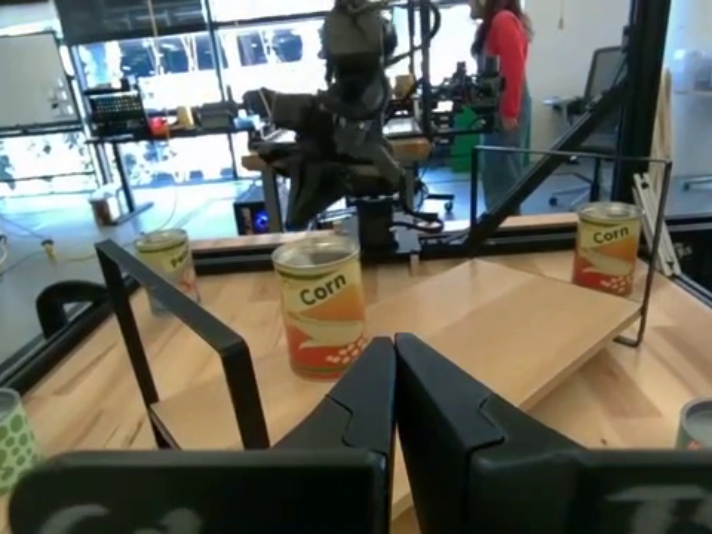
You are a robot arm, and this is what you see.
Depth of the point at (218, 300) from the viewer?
645 mm

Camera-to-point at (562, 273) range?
625 mm

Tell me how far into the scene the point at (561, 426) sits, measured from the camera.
371 mm

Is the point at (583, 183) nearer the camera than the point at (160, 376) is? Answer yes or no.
No

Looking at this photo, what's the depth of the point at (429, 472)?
77 mm

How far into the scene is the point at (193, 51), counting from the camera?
3583 mm

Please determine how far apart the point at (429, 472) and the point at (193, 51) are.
4069 mm

